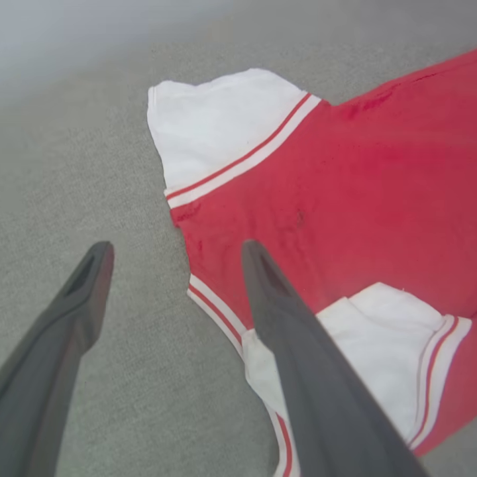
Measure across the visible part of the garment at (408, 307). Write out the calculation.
True span ≈ 30.6 cm
Edges: (376, 87), (430, 450)
Apparent span = √((430 - 376)² + (450 - 87)²) = 367 px
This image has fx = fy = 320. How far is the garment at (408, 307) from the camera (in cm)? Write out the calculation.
Distance from the camera = focal length × true span / apparent span = 320 × 30.6 / 367 = 26.7 cm
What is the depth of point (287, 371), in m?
0.069
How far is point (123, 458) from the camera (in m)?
0.215
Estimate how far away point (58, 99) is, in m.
0.353
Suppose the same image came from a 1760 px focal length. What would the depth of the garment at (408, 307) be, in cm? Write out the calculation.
Distance from the camera = focal length × true span / apparent span = 1760 × 30.6 / 367 = 146.7 cm
